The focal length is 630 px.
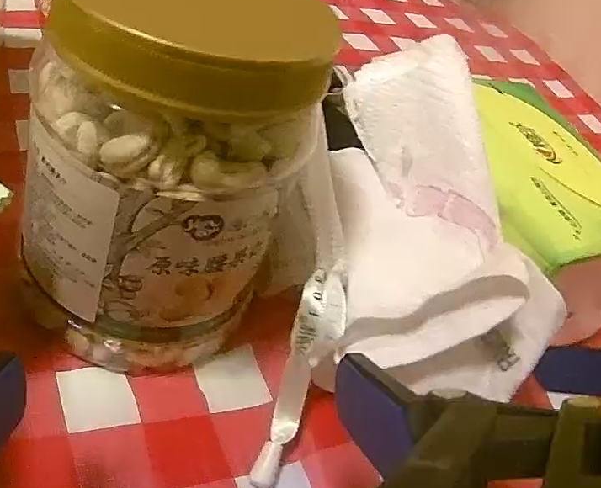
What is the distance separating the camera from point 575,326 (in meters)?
0.29

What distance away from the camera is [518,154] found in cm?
26.7

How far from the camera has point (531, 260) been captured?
0.22 m

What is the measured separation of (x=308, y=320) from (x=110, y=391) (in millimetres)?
78

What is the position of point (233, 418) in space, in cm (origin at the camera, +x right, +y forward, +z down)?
(-2.4, 23.1, 6.6)

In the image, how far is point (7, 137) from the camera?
300mm

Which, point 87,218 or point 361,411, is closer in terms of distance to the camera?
point 361,411

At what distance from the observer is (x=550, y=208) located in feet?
0.80

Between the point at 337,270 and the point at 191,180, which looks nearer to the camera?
the point at 191,180

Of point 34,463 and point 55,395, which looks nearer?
point 34,463

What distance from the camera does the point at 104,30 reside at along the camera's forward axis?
0.15 meters

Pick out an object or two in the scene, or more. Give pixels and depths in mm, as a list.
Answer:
- jar (173,166): 172 mm
- white ribbon-like tag (303,376): 222 mm

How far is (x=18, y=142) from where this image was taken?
30.1 centimetres

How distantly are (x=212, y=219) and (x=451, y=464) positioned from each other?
0.396 ft

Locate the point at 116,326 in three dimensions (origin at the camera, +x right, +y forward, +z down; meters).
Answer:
(-0.064, 0.214, 0.030)

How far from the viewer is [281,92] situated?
168 millimetres

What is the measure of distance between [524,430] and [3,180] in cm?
26.2

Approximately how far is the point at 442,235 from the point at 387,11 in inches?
15.80
